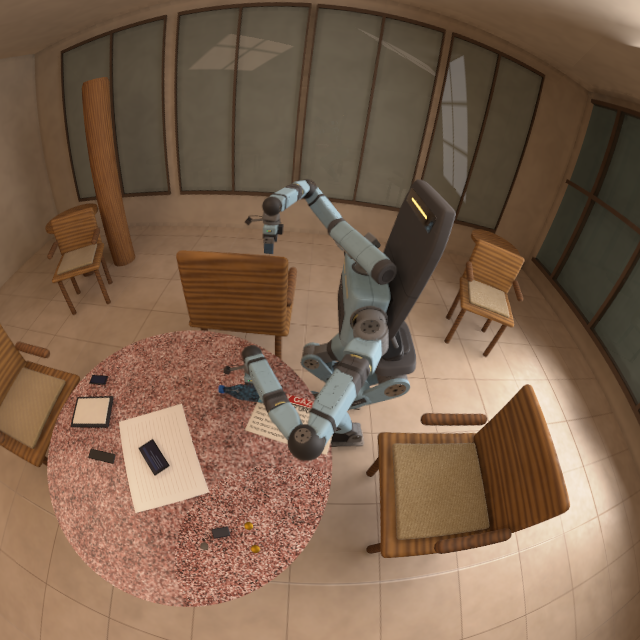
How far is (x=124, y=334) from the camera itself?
2256 millimetres

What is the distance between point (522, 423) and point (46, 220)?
6193 mm

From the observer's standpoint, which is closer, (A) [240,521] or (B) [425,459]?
(A) [240,521]

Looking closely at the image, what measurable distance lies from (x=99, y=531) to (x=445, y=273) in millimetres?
4027

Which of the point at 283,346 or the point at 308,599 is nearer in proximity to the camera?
the point at 308,599

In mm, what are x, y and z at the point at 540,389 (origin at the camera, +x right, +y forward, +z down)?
(2156, 2285, 679)

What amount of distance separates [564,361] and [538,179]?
8.322 ft

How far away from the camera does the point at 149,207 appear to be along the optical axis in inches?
140.98

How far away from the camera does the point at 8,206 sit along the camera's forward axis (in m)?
2.313

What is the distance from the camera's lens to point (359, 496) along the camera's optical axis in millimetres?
1564

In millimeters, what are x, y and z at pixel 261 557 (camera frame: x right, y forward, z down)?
(-189, 728, 766)

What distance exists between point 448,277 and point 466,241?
0.877 meters

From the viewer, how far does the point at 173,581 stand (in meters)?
0.603

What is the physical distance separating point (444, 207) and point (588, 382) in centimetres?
333.9

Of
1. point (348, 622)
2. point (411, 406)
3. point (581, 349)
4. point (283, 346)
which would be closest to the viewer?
point (348, 622)

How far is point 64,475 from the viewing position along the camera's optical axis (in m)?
0.752

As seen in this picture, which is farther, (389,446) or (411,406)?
(411,406)

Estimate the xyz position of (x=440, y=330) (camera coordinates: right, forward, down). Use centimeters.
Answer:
(118.4, 275.0, 10.3)

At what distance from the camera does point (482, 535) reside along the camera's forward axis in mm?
840

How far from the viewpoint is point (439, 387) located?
7.340 feet

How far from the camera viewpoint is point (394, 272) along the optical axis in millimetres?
952

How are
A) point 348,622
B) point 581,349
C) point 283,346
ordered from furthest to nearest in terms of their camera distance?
1. point 581,349
2. point 283,346
3. point 348,622

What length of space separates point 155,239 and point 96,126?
1.814m
